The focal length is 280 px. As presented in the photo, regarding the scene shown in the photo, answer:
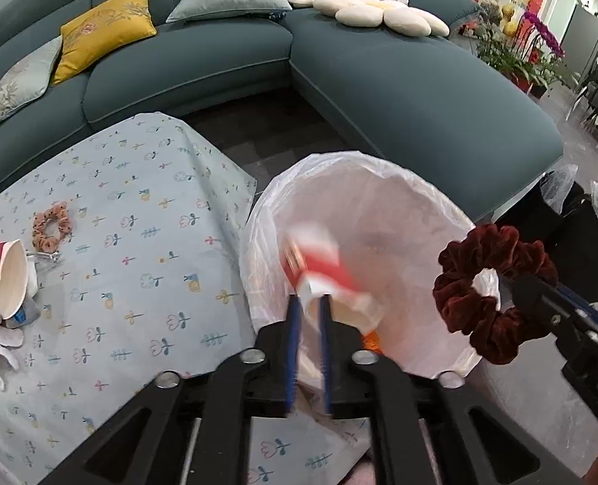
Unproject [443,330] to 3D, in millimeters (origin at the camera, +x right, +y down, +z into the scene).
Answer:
(168, 105, 286)

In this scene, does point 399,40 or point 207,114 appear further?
point 207,114

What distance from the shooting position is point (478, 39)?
1.13 m

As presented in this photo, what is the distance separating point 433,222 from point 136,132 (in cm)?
44.9

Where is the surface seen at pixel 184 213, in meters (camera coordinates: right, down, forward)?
(-0.125, -0.030, 0.288)

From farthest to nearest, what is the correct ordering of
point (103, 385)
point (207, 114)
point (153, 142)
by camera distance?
point (207, 114), point (153, 142), point (103, 385)

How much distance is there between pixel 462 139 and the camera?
46.3 centimetres

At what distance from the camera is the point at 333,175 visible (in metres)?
0.30

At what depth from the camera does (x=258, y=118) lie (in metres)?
1.07

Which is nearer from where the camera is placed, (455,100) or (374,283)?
(374,283)

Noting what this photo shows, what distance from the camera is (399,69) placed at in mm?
563

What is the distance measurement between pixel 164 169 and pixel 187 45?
62.5 centimetres

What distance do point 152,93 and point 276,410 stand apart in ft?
2.85

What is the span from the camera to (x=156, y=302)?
0.24 metres

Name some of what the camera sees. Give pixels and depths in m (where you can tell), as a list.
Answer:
- flowered tablecloth [126, 253]: 0.260 m
- white-lined bin [400, 189]: 0.311 m
- teal sofa [400, 70]: 0.559 m
- brown scrunchie [50, 232]

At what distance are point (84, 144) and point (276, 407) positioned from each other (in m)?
0.51

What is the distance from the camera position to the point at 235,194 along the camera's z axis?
20.44 inches

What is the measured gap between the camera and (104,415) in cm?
17.4
